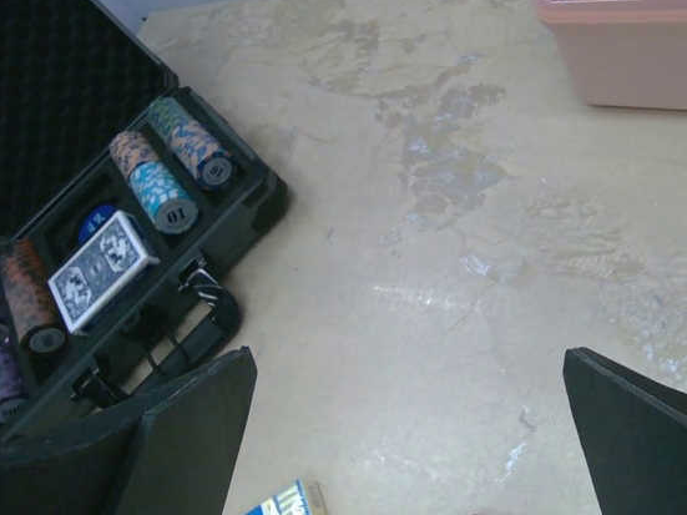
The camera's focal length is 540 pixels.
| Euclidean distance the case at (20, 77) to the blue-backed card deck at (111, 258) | 0.259 m |
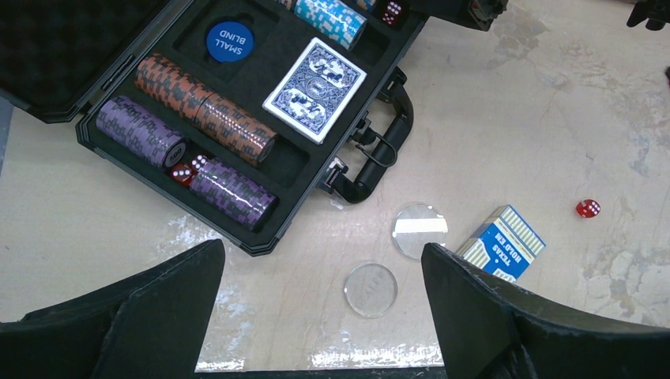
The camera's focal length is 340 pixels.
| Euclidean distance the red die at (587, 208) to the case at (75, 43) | 0.579 m |
